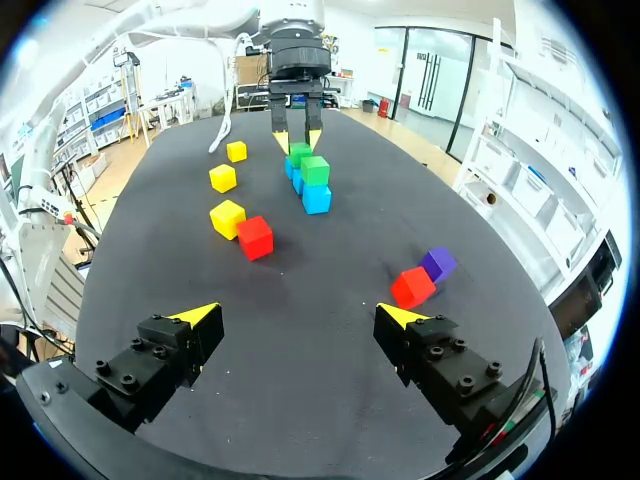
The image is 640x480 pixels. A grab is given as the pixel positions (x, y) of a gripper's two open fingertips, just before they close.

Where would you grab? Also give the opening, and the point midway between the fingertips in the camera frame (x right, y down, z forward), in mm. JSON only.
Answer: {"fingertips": [[232, 252], [277, 234]], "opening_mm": 53, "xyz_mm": [-56, 11, 224]}

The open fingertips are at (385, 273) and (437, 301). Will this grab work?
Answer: Yes

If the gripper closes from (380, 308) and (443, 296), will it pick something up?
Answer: Yes

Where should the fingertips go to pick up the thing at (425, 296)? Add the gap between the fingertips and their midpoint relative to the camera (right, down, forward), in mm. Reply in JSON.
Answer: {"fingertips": [[392, 270], [422, 318]], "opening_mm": 60, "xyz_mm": [100, 60, 188]}

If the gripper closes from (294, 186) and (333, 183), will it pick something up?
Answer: Yes

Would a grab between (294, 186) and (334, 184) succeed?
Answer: Yes

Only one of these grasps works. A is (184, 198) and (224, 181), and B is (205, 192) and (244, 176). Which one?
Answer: B

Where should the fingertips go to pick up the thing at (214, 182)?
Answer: [[207, 183], [240, 183]]

